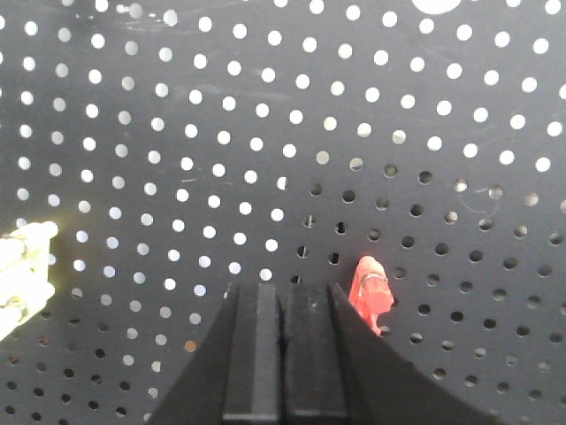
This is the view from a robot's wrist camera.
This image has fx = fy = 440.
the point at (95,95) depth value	8.2 in
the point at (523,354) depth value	8.6 in
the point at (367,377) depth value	2.8 in
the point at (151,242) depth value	8.7 in
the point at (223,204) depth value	8.5 in
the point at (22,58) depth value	8.2 in
